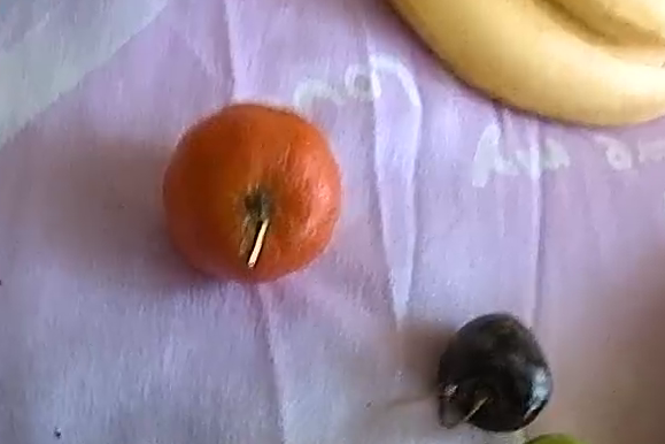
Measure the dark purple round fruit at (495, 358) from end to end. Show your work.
Actual span ≈ 2.8 cm
Endpoints: (495, 313), (495, 430)
Span in pixels = 430 − 313 = 117 px
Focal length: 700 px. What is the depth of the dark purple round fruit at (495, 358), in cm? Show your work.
Depth = focal length × actual span ÷ span in pixels = 700 × 2.8 ÷ 117 = 16.8 cm
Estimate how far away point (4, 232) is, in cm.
14.4
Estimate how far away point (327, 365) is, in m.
0.16
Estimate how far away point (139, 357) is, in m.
0.15
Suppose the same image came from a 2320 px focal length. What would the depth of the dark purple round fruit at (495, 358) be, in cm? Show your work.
Depth = focal length × actual span ÷ span in pixels = 2320 × 2.8 ÷ 117 = 55.5 cm
